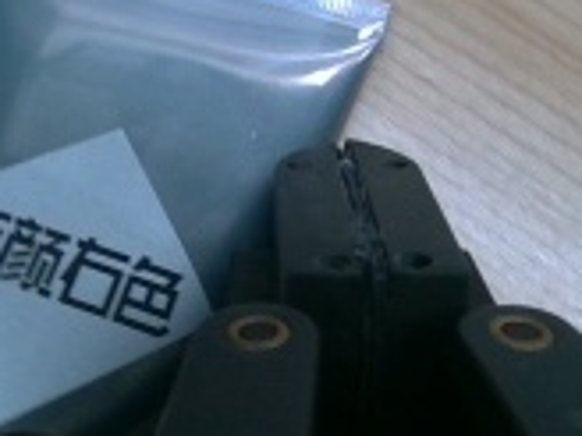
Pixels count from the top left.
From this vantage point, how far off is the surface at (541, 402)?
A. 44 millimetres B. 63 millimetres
B
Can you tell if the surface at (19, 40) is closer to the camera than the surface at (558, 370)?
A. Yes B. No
B
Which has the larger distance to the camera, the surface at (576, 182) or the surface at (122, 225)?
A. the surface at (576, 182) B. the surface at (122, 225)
A
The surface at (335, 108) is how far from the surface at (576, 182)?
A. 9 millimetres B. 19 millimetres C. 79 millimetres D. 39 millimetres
D
